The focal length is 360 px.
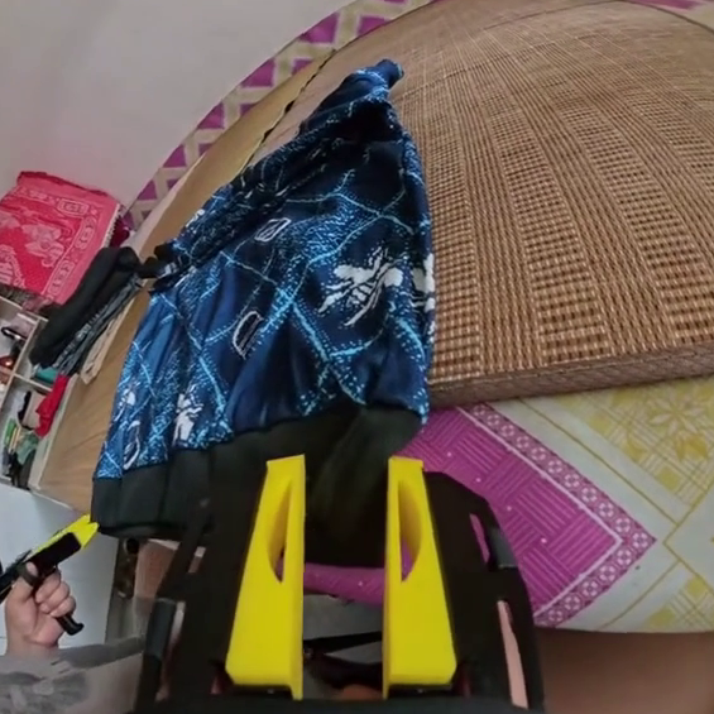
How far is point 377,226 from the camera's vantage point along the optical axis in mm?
385

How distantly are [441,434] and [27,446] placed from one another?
327.8 centimetres

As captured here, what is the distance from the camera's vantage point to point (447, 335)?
0.885ft

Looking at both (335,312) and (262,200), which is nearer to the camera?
(335,312)

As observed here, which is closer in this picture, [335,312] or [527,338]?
[527,338]

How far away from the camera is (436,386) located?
0.816ft

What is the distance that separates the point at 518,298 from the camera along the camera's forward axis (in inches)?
9.85

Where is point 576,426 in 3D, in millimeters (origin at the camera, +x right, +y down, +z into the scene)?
(126, 33, 182)

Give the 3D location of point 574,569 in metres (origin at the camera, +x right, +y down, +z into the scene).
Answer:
(0.115, 0.100, 0.141)

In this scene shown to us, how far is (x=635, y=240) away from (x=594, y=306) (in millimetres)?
71

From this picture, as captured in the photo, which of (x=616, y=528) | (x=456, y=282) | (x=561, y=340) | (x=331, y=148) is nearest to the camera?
(x=616, y=528)

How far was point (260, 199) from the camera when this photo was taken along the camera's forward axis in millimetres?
635

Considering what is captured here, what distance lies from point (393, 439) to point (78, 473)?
0.924 meters

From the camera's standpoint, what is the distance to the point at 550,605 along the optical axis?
0.137 m

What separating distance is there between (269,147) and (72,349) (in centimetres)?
91.6

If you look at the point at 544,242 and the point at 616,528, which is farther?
the point at 544,242

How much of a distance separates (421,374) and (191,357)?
15.00 inches

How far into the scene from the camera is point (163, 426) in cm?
48.0

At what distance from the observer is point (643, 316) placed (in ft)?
0.613

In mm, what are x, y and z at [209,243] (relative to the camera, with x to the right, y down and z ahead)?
(-294, -244, 700)

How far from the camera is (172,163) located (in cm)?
262.5

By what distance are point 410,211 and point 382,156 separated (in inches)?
6.39

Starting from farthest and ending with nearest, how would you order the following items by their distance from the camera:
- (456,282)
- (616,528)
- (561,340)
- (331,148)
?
(331,148)
(456,282)
(561,340)
(616,528)
